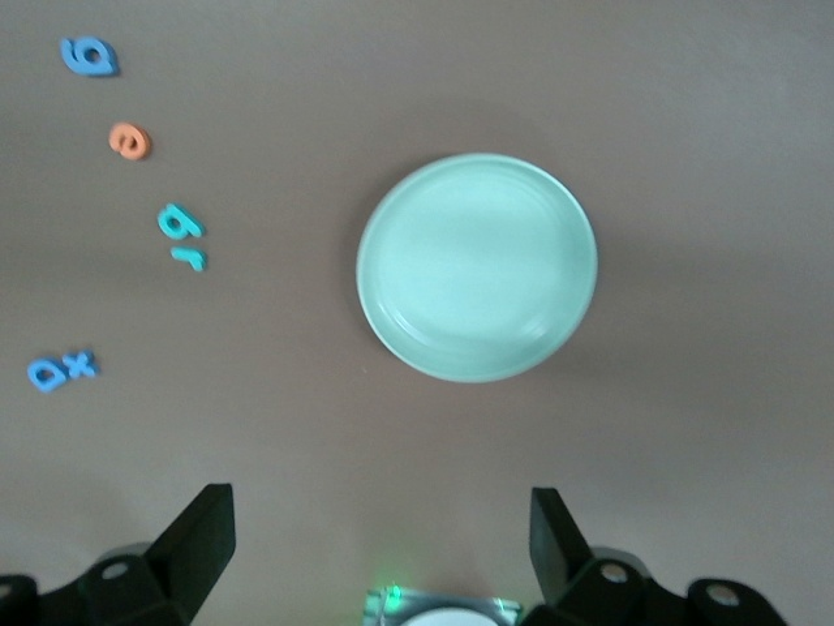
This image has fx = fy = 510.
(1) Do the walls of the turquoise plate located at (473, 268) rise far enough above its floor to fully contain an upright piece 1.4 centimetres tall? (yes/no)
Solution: Yes.
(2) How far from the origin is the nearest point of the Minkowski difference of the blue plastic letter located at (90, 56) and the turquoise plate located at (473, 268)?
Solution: Roughly 21.3 centimetres.
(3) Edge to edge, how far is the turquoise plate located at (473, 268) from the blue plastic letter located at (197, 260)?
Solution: Roughly 13.1 centimetres.
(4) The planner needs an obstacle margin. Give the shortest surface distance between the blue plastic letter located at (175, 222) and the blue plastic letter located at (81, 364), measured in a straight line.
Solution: Roughly 14.8 centimetres.
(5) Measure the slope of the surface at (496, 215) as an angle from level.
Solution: Roughly 3°.
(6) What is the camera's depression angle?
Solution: Roughly 66°.
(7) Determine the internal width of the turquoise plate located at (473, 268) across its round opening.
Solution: Roughly 19.1 centimetres.
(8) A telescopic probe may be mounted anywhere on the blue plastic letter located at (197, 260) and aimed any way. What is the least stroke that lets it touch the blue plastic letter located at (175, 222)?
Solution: Roughly 0.9 centimetres.
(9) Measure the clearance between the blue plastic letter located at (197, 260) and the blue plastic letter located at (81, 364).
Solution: Roughly 13.6 centimetres.
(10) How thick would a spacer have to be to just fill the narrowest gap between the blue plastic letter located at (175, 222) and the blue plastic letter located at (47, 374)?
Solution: Roughly 17.6 centimetres.
